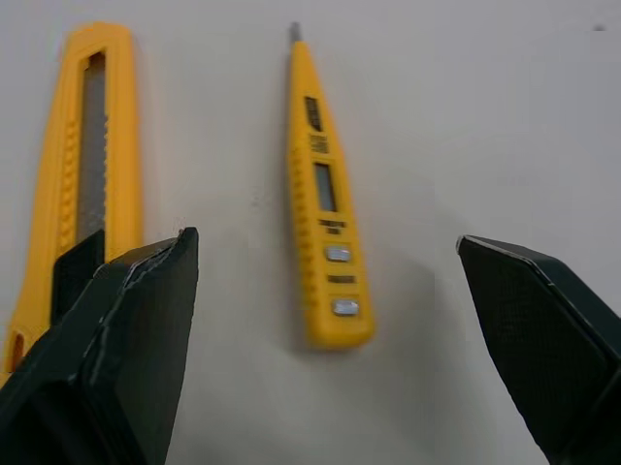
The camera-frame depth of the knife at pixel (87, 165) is 127mm.
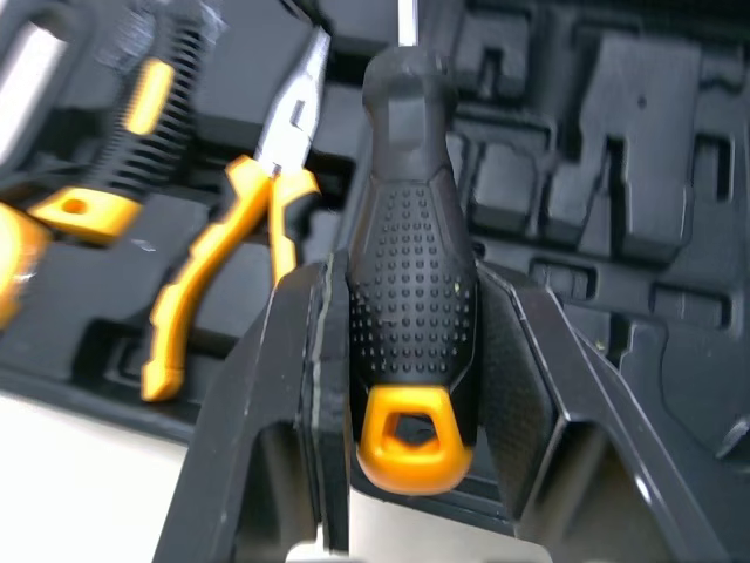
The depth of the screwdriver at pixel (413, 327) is 74mm.
